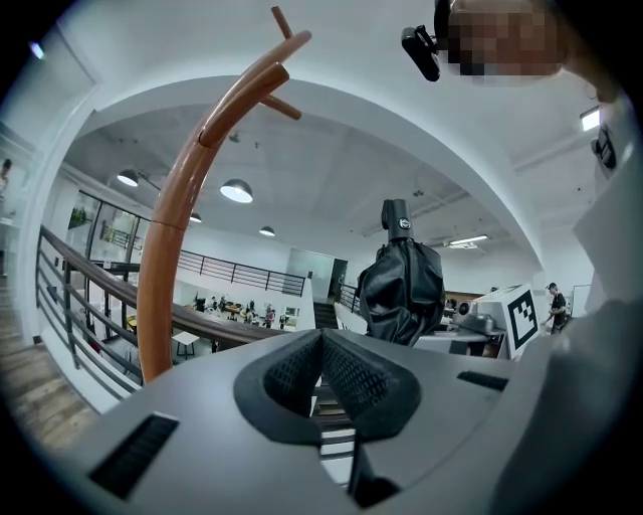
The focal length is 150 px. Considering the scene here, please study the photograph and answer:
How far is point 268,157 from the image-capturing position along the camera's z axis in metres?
2.744

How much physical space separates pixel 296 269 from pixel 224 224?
10.604 feet

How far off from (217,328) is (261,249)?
5.701 metres

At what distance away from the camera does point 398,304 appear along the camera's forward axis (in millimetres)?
140

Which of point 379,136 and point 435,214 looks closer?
point 379,136

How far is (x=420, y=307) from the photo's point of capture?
135 millimetres

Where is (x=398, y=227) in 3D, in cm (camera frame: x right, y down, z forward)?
(9.6, -3.5, 17.6)

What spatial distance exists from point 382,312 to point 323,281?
625.5 cm

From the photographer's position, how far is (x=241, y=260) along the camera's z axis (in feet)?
18.250

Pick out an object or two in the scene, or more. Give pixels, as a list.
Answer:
- curved stand pole (166, 251)

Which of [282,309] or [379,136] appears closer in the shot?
[379,136]

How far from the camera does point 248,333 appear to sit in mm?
444

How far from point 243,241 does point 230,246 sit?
56.5cm

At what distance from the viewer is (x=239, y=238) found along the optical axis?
18.075 ft

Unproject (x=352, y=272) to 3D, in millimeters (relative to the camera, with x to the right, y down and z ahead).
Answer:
(1275, 691, 6195)

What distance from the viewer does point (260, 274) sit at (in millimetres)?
5768

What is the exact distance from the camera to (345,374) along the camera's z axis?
0.076m

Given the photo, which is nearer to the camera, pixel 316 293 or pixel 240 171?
pixel 240 171
